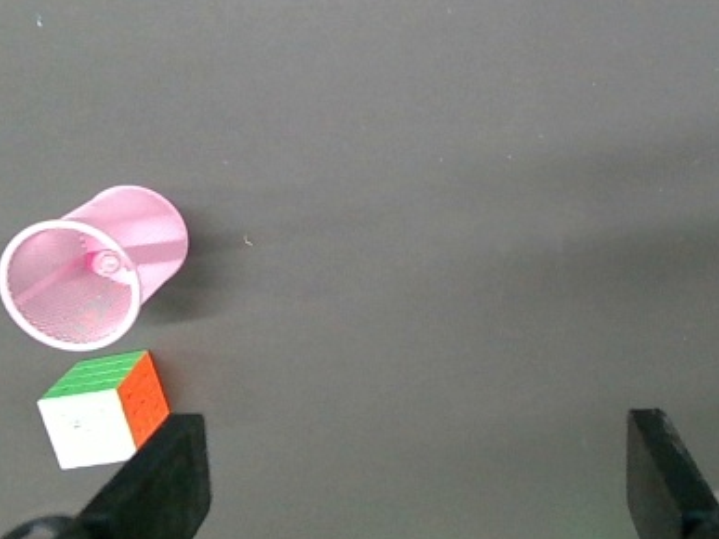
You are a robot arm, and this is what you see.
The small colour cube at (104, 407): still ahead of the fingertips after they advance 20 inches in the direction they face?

nope

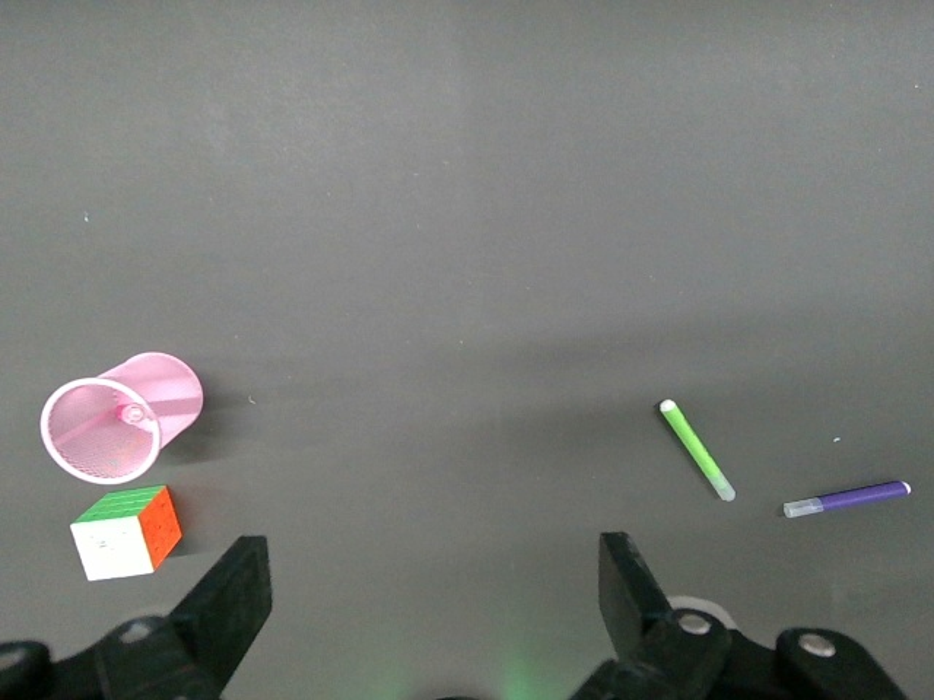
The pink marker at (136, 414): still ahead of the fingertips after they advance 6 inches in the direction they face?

yep

